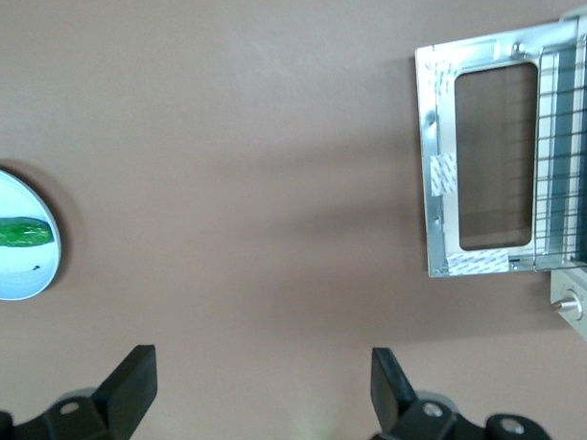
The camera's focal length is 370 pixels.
Check which of the point at 58,367 and the point at 521,433 is farther from the camera. Format: JSON
=> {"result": "point at 58,367"}
Camera-wise, the point at 349,405 or the point at 357,227, which is closer? Format: JSON
=> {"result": "point at 357,227"}
What is the depth value of the point at 452,225 (mm)? Format: JSON
=> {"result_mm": 479}
How far is the point at 349,405 to the point at 521,433 (mm)? Format: JSON
=> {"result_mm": 609}
Tell me the distance from the viewpoint to the point at 241,93. [mm] Format: JSON
=> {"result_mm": 485}
What's the distance to the point at 74,421 from the camera position (mm)? Format: JSON
=> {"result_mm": 89}
how far is the point at 241,93 from the point at 452,225 in real life
[mm] Format: JSON
=> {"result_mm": 326}
